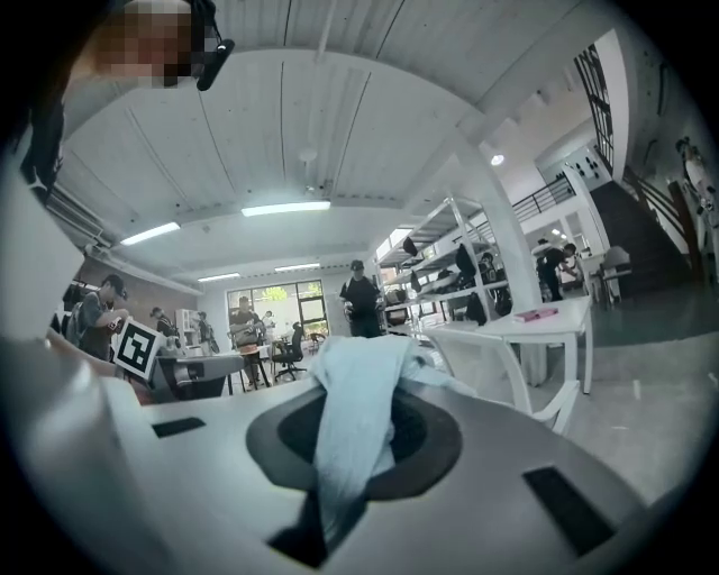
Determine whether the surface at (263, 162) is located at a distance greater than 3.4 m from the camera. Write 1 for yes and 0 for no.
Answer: 0
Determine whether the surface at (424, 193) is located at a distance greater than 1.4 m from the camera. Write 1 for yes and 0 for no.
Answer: 1
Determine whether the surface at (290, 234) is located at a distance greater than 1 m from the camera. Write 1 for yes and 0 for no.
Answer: 1
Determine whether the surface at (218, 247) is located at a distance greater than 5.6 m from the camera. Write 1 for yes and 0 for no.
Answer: 0
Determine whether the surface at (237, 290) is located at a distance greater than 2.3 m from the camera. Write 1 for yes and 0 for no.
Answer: 1
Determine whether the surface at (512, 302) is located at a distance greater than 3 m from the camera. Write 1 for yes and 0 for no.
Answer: 0
